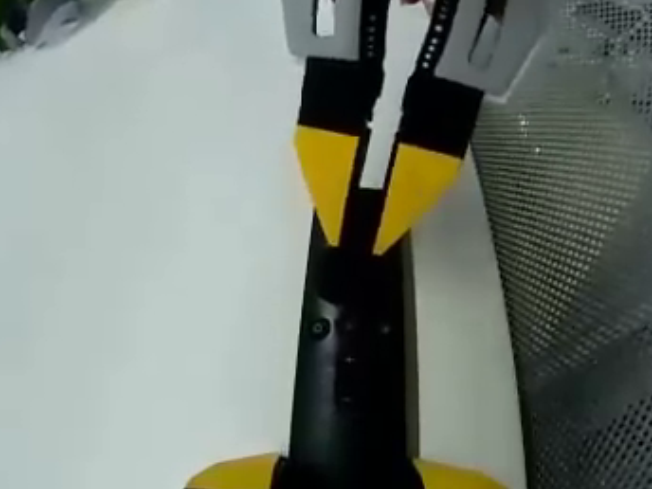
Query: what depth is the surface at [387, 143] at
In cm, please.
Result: 22.4 cm
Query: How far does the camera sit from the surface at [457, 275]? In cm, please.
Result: 18.0 cm
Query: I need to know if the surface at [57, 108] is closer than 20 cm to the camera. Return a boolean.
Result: false
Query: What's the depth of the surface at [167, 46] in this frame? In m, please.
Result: 0.328 m
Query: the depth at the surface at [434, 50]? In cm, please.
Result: 11.3 cm
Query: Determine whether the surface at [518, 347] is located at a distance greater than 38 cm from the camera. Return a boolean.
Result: false
